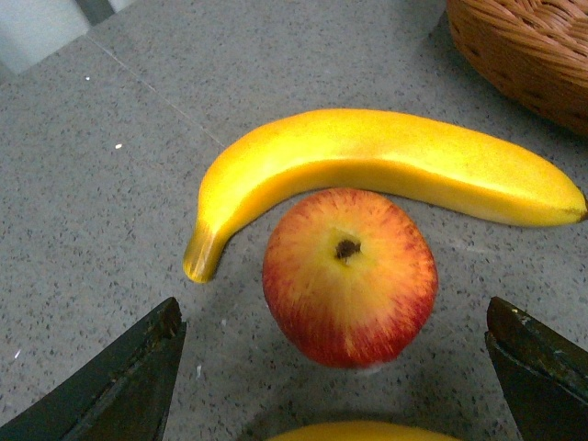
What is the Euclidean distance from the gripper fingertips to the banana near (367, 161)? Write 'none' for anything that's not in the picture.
95 millimeters

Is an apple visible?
yes

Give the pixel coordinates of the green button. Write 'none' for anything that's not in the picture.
none

